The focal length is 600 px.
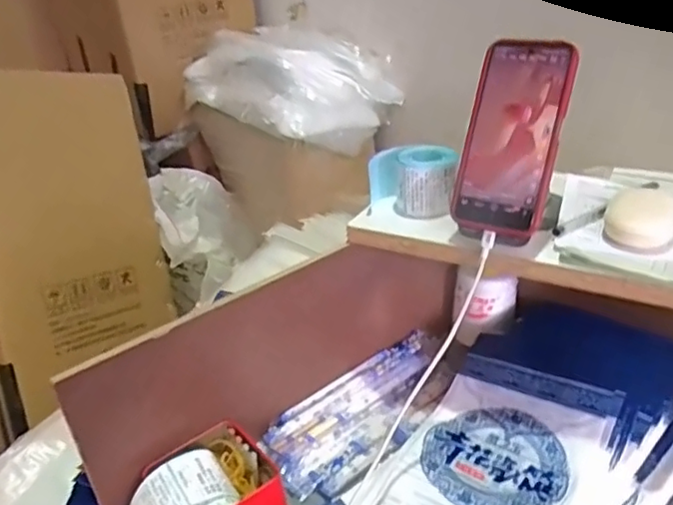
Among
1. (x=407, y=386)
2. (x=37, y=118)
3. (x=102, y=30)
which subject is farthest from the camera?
(x=102, y=30)

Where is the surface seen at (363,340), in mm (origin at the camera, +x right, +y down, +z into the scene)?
(31, 99, 677)

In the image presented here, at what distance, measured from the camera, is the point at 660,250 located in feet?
1.652

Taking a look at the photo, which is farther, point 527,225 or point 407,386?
point 407,386

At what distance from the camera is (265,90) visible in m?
1.255

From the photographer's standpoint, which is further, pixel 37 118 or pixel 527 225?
pixel 37 118

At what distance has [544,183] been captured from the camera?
504 millimetres

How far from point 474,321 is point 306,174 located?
76.2 cm

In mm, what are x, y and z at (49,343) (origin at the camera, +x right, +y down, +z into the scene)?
(-520, 165, 1092)

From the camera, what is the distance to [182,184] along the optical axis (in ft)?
4.806

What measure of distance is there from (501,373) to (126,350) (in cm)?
36.4

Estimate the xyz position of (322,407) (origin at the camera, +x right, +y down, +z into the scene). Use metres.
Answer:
(-0.015, 0.162, 0.629)

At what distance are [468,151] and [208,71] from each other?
1052 mm

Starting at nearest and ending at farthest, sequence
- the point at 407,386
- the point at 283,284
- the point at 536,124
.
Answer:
1. the point at 536,124
2. the point at 283,284
3. the point at 407,386

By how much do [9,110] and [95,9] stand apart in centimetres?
94.2

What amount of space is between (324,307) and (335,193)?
2.482ft

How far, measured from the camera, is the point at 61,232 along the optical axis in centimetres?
106.8

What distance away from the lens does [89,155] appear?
3.566 feet

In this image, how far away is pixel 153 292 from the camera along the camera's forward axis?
1242 mm

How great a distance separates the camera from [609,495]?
0.514 m

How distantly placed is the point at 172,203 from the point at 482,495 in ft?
3.678

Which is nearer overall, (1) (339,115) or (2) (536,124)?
(2) (536,124)

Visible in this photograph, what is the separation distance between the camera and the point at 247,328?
0.580 metres
